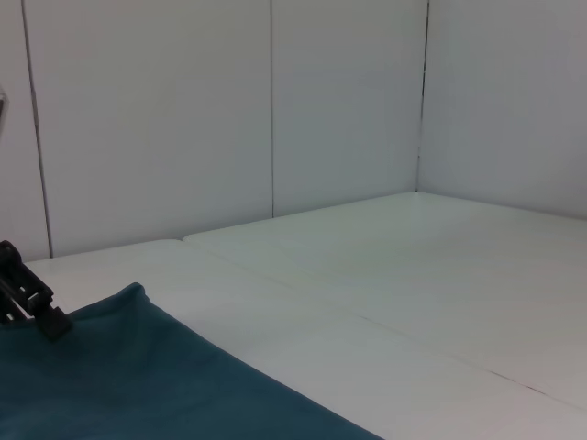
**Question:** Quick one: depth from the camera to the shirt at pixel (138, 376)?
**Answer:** The shirt at pixel (138, 376) sits about 0.455 m away.

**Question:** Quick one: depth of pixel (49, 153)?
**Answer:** Pixel (49, 153) sits about 0.776 m away.

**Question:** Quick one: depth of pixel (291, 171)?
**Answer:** Pixel (291, 171) sits about 1.037 m away.

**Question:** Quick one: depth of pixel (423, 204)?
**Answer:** Pixel (423, 204) sits about 1.113 m away.

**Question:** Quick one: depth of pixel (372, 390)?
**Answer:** Pixel (372, 390) sits about 0.441 m away.

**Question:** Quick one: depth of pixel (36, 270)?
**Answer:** Pixel (36, 270) sits about 0.731 m away.

